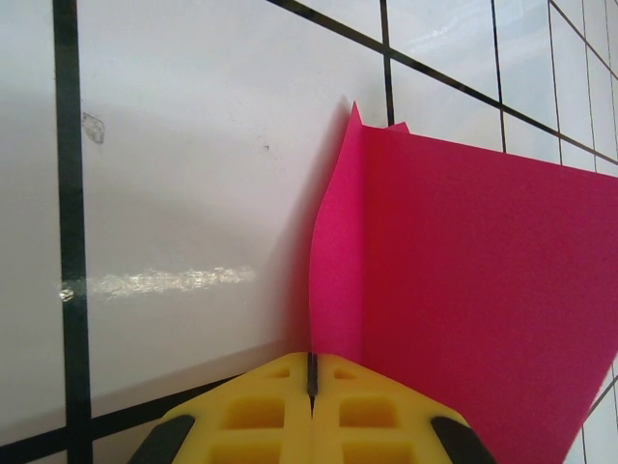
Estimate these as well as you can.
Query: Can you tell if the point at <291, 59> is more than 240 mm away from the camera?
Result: No.
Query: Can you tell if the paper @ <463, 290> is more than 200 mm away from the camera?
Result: No.
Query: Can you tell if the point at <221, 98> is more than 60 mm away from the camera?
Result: Yes.
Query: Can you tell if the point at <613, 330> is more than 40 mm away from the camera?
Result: Yes.
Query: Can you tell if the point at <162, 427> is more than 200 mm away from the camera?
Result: No.
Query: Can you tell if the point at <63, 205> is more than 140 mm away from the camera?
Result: No.
